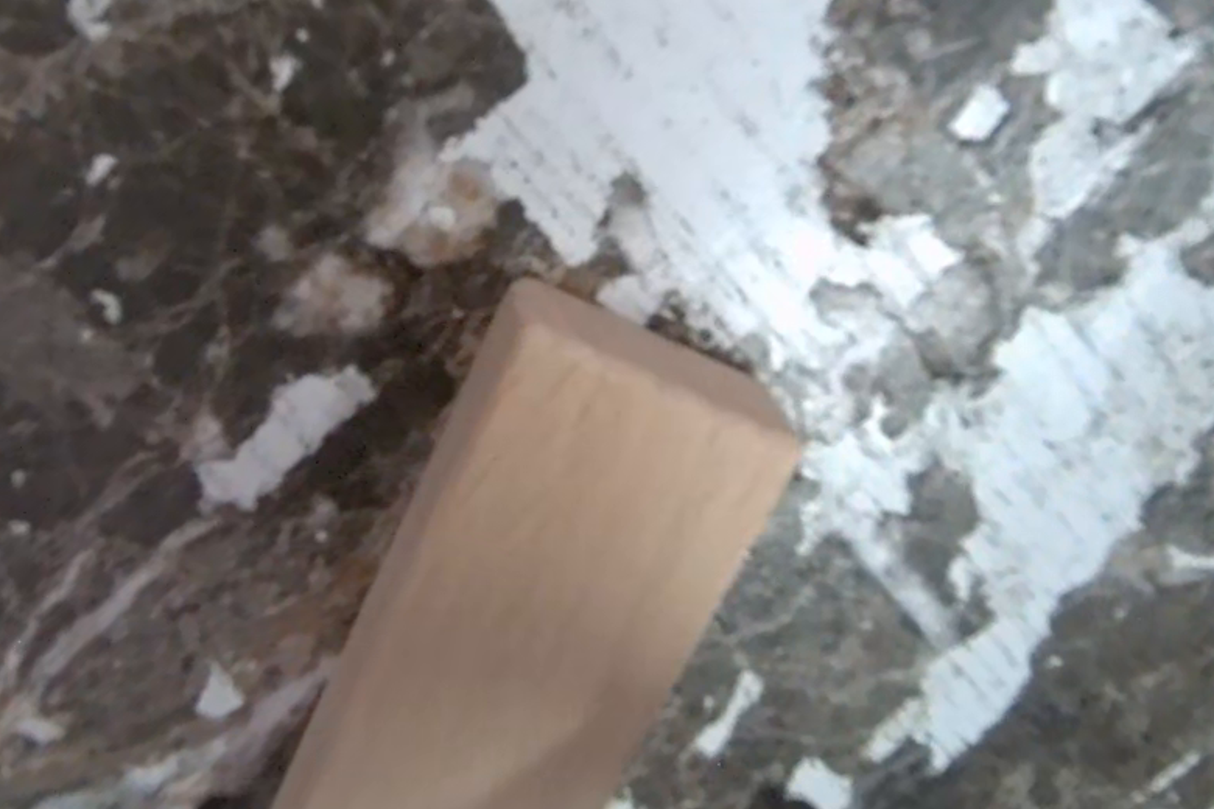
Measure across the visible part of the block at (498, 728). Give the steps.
True size ≈ 3.1 cm
Edge pixels: (343, 652), (619, 787)
Size in the image = sqrt((619 - 343)^2 + (787 - 652)^2) = 307 px
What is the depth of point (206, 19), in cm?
9.5
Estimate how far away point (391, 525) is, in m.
0.112
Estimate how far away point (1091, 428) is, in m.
0.112
